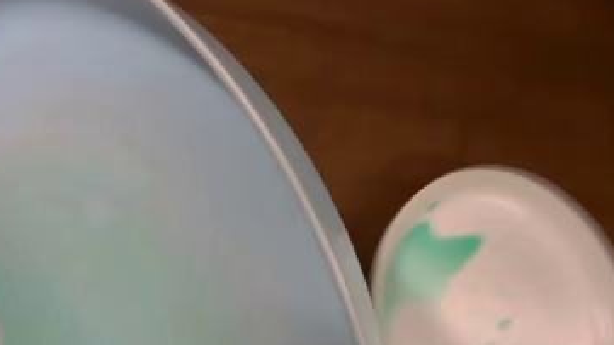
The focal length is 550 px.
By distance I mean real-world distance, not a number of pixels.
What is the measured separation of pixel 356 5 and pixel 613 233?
244 millimetres

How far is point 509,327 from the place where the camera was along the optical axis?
31.5 centimetres

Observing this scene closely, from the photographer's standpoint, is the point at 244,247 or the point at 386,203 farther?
the point at 386,203

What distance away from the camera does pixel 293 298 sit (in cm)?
10.6

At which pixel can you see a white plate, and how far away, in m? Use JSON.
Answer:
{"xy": [99, 243], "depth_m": 0.129}

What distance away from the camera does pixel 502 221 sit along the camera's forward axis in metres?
0.339

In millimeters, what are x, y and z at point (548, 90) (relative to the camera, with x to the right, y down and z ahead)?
(185, -63, 406)

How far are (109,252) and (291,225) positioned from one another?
4.8cm

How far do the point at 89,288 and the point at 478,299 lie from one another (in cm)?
24.3

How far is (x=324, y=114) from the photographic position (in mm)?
341

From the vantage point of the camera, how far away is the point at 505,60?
15.98 inches

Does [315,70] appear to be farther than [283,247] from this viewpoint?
Yes

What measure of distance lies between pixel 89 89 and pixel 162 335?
0.055 m

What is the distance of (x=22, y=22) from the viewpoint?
128 millimetres

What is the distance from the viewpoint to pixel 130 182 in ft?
0.401

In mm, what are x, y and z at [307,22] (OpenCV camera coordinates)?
(1, -96, 364)

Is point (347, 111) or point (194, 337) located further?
point (347, 111)

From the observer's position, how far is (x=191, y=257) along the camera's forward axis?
0.117 m
